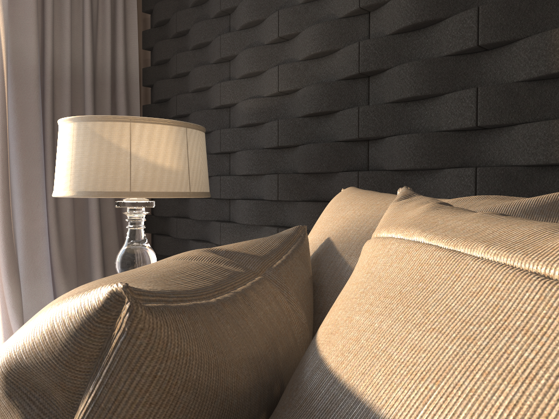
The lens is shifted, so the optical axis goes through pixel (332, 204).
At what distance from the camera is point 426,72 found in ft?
4.27

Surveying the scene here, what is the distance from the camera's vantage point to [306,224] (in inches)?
65.4

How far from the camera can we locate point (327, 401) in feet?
0.87

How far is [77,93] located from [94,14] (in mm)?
424

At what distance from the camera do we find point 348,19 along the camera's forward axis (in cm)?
154

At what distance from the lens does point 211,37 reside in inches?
83.6

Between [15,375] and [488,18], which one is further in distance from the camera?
[488,18]

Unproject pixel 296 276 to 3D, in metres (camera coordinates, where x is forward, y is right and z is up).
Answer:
(0.59, -0.04, -0.09)

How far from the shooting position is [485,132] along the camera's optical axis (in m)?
1.23

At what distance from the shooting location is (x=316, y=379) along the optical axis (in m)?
0.29

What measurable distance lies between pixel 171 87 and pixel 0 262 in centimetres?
110

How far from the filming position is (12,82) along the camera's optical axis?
2222mm

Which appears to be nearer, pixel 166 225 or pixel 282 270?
pixel 282 270

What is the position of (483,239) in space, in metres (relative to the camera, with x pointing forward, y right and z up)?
(0.31, 0.10, -0.02)

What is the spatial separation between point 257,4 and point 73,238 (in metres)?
1.47

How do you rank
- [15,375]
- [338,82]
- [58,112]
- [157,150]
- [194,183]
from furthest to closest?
[58,112]
[338,82]
[194,183]
[157,150]
[15,375]

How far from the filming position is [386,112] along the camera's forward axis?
1.42 m

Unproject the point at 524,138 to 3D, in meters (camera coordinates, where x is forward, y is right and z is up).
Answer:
(1.13, 0.45, 0.16)

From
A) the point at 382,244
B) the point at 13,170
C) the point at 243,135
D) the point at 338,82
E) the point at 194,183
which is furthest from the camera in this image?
the point at 13,170

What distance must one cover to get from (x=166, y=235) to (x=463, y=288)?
2.43 m

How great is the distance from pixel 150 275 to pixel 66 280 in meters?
2.30

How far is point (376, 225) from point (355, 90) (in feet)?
3.10

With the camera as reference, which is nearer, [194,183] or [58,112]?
[194,183]
